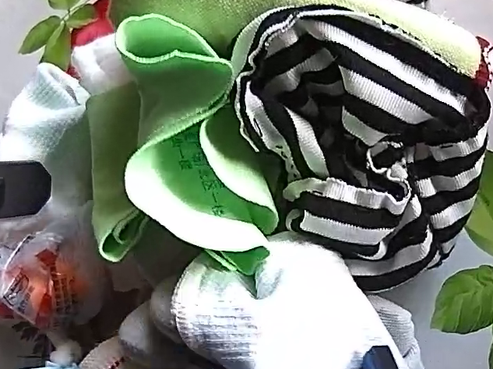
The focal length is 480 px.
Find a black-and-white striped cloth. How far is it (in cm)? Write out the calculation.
Pixel: (376, 131)
Edges: (286, 214), (423, 47)
Size in the image = √((423 − 286)² + (214 − 47)²) = 216 px
Real size ≈ 5.6 cm
Distance = focal length × real size / size in the image = 480 × 5.6 / 216 = 12.4 cm
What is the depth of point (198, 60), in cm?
10.8
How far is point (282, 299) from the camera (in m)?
0.111
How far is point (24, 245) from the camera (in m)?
0.147
